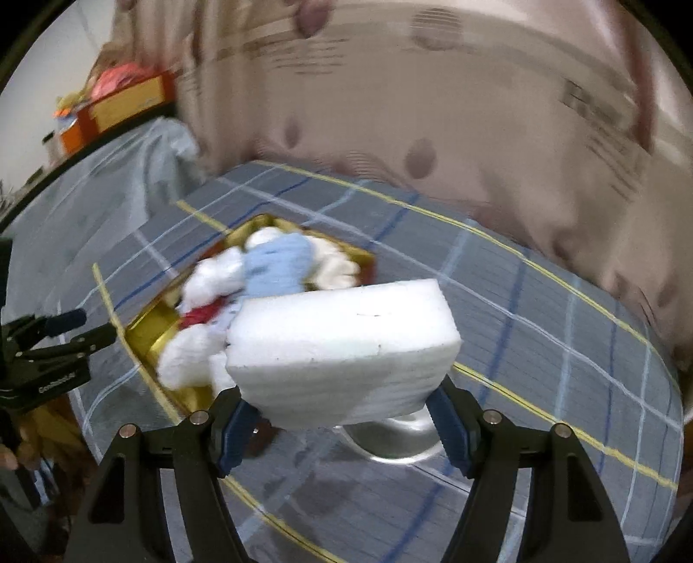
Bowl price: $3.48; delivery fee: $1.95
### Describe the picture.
A black gripper holds a white block-shaped item above a plaid-covered table with a shiny metal bowl and a gold-lined box of soft, bundled items, with another gripper at the left and a patterned curtain behind.

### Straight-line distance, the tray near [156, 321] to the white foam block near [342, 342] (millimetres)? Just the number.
265

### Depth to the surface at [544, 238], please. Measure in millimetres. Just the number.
340

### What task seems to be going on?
A gripper seems to be picking up or moving an item over a covered table.

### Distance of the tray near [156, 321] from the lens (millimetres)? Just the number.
242

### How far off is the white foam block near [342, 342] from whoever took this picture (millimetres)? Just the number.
77

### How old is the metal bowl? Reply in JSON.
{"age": null, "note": "can't tell from the photo"}

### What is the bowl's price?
$3.48

